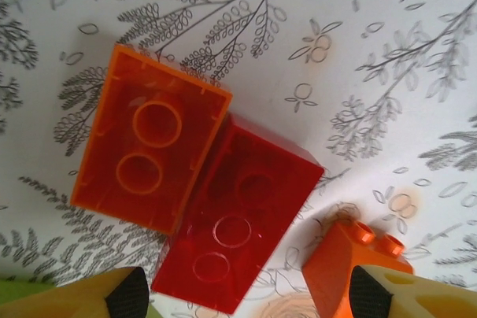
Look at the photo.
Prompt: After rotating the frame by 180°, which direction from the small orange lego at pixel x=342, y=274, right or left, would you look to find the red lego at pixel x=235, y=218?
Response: Right

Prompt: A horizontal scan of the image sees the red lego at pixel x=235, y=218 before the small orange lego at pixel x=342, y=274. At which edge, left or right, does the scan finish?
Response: Right

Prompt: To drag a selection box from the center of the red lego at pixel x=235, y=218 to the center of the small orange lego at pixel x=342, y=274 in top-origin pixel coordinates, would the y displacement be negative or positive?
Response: Positive

